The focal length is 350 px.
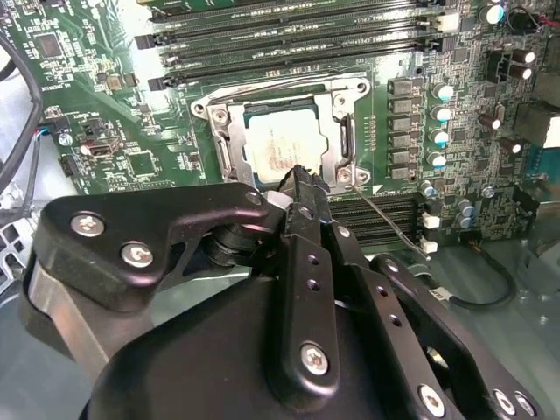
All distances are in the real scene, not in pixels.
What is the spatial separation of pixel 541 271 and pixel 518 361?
2.12 inches

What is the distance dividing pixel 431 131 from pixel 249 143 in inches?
4.27

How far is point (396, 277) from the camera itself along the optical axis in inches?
4.34

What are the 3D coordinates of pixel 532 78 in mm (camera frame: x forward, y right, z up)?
(191, 141, 72)

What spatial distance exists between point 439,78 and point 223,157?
0.430 feet

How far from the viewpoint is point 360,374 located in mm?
72

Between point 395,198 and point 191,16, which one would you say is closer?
point 191,16

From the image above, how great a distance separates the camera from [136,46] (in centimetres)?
18.7

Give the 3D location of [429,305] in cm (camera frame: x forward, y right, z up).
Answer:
(10.3, 4.5, -2.9)

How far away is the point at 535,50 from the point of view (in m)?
0.182

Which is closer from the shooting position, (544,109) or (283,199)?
(283,199)

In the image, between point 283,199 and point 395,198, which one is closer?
point 283,199

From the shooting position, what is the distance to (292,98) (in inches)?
7.54

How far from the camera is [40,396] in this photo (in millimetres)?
186

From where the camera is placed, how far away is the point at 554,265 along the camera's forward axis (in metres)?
0.184

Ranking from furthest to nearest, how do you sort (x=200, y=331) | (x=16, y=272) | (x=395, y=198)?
1. (x=16, y=272)
2. (x=395, y=198)
3. (x=200, y=331)

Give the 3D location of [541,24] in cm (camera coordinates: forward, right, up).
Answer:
(16.3, 12.5, 8.7)

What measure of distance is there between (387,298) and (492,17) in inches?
6.37

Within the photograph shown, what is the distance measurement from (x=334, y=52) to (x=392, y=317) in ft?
0.489

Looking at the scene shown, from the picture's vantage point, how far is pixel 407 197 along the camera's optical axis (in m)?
0.226

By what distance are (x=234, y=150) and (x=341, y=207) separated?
0.080m

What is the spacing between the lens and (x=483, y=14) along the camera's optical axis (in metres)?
0.173

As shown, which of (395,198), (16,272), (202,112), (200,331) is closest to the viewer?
(200,331)
